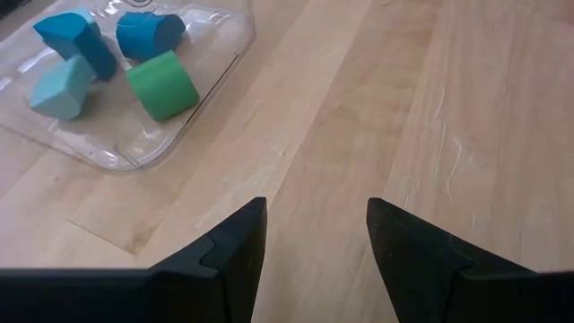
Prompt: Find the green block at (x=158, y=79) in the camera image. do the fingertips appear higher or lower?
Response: The fingertips are lower in the camera image.

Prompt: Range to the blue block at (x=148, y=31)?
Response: 18.5 cm.

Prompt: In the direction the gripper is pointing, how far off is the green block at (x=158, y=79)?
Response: The green block at (x=158, y=79) is 7.0 cm ahead.

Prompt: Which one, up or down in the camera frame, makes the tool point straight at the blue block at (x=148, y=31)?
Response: It has to go up to point at the blue block at (x=148, y=31).

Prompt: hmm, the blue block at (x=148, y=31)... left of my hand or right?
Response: Left, that's it.

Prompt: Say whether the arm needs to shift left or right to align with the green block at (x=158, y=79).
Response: Left, no doubt.

